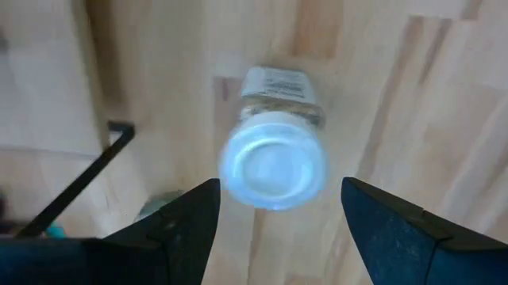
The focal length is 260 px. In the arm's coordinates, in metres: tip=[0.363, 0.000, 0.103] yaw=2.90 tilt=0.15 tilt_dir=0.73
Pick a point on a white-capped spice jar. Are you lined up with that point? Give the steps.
White-capped spice jar: at (273, 168)
Where the gripper would land: (279, 188)
Error right in the image ≈ -0.002 m
Error up in the image ≈ 0.009 m
Image right, in the arm's axes = (cos(yaw), sin(yaw)) = (cos(2.90), sin(2.90)) = (-0.971, 0.239)
Image up, in the arm's axes = (-sin(yaw), cos(yaw)) = (-0.239, -0.971)
Move = error right × image right + error up × image up = -0.002 × (-0.971, 0.239) + 0.009 × (-0.239, -0.971) = (0.000, -0.009) m
Goal = tip + move = (0.363, 0.000) + (0.000, -0.009) = (0.363, -0.009) m
Length of the move = √(0.000² + (-0.009)²) = 0.009 m
Lined up (within 0.02 m)? 0.009 < 0.02, so yes
